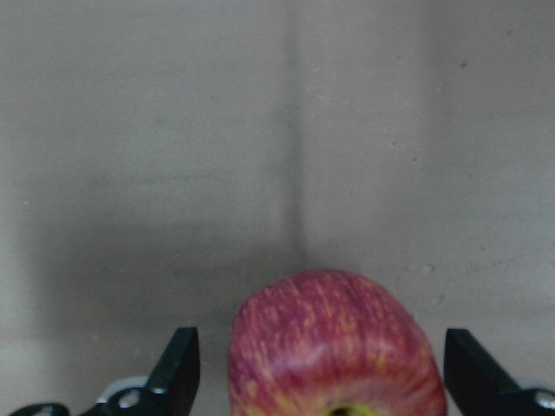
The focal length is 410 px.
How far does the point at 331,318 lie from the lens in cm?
10.8

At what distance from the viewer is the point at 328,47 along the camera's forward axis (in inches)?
5.52

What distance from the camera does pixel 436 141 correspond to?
14.7 cm

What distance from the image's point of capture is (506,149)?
0.486 feet

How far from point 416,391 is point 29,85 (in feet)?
0.518

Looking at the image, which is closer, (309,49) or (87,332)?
(309,49)

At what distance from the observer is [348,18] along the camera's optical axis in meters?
0.138

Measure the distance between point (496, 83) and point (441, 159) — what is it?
0.032 meters

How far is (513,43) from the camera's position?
0.140 metres

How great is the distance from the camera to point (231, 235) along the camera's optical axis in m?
0.154

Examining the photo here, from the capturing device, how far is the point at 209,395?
0.169m

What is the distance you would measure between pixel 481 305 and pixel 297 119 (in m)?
0.104

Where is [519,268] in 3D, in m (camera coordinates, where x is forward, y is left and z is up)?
(0.159, -0.092, -0.024)

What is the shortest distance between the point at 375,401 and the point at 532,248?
96 mm

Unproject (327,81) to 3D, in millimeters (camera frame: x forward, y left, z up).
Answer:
(143, -15, 45)

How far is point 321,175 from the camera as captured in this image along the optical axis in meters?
0.149

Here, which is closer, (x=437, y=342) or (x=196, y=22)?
(x=196, y=22)

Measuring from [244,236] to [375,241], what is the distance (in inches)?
1.97

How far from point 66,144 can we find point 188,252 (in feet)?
0.194

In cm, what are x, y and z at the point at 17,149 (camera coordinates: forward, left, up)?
(14.7, 9.7, 2.1)
